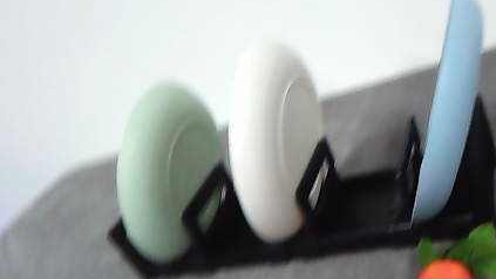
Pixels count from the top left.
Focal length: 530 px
Query: What is the distance between the camera and the plate located at (171,149), in millimetres? Return JSON.
Result: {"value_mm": 517}
Query: How long is the plate located at (171,149), measured along its longest visible side, in millimetres? Return JSON.
Result: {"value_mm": 169}
